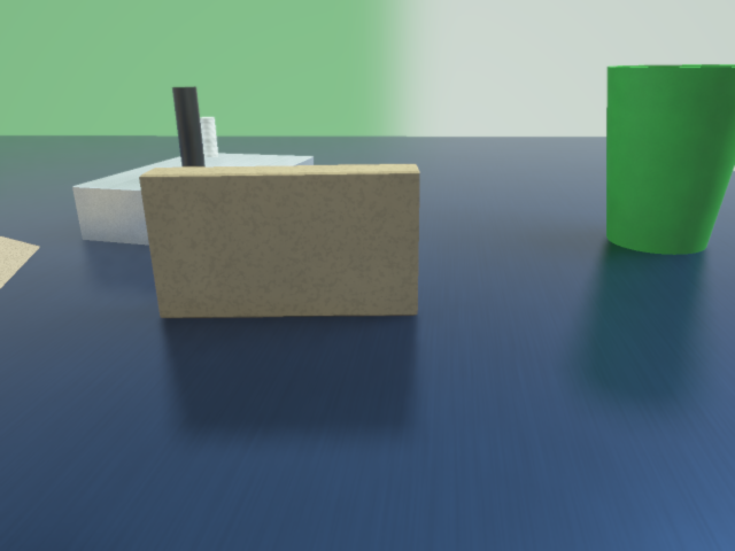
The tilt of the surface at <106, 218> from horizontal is 90 deg.
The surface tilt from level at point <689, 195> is 83 deg.
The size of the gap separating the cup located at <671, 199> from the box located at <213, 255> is 14 cm.
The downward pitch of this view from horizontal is 20 deg.
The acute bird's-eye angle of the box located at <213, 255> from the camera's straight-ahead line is 89 deg.
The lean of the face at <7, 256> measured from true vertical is 68 deg.
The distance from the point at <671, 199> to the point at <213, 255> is 24 cm.
